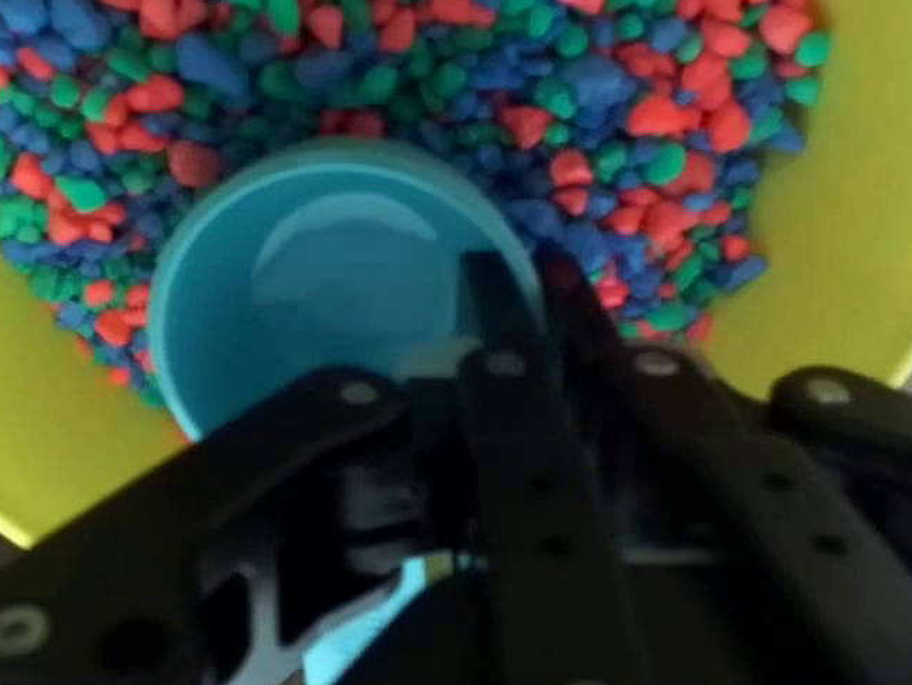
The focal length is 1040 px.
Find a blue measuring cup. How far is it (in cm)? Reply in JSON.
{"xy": [305, 290], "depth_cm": 17.6}
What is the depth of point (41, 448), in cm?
18.1
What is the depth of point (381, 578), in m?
0.12
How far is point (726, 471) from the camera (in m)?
0.10
